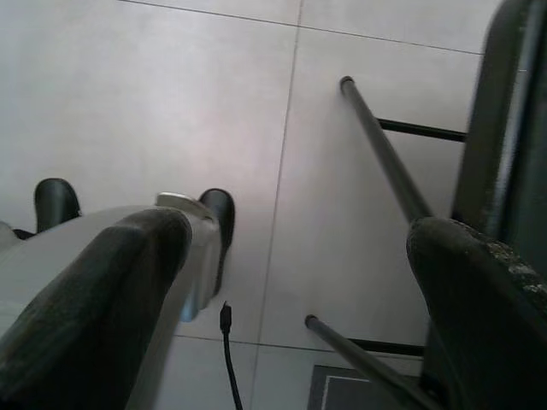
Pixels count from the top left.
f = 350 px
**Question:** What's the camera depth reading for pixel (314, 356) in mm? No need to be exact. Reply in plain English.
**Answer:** Roughly 664 millimetres.

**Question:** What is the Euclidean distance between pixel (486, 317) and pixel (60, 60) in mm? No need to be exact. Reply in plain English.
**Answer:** It comes to 718 millimetres.

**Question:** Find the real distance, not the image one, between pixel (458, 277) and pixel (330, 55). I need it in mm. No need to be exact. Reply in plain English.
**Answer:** Just about 616 millimetres.

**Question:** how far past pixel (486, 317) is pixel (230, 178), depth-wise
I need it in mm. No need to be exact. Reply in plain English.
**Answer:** That's about 557 millimetres.

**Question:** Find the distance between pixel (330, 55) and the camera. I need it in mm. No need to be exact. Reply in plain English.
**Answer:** It's about 623 millimetres away.

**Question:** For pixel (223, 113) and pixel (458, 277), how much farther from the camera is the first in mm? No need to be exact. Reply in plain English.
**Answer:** It's 539 millimetres farther away.

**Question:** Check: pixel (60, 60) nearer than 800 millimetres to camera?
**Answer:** Yes

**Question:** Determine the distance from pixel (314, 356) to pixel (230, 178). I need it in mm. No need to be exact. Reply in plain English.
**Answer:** It's about 377 millimetres.

